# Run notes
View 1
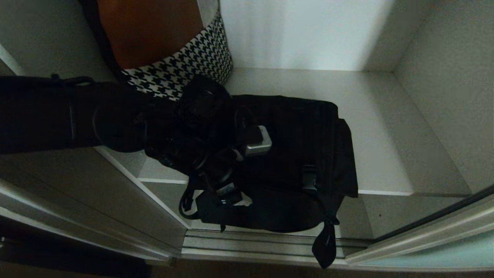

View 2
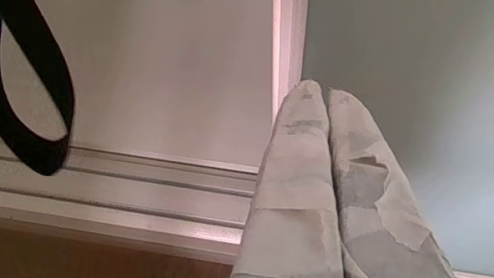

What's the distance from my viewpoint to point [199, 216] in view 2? Its depth is about 57.8 centimetres.
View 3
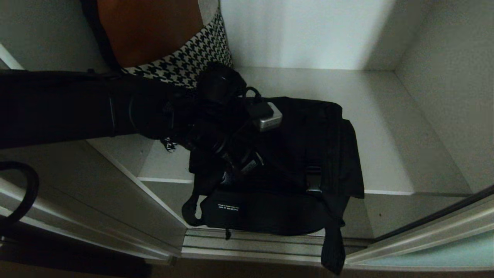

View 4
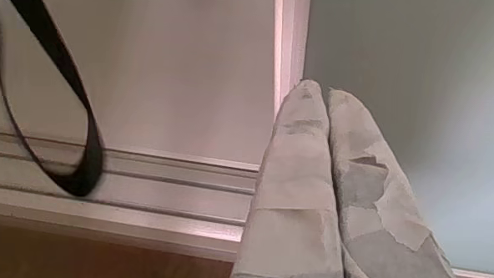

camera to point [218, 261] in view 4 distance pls That's 61.9 centimetres.
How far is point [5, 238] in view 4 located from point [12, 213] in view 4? 5.3 centimetres or so.
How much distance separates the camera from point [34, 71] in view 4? 64.3 centimetres.
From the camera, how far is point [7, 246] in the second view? The camera is 62.7 centimetres from point [7, 246] in the second view.
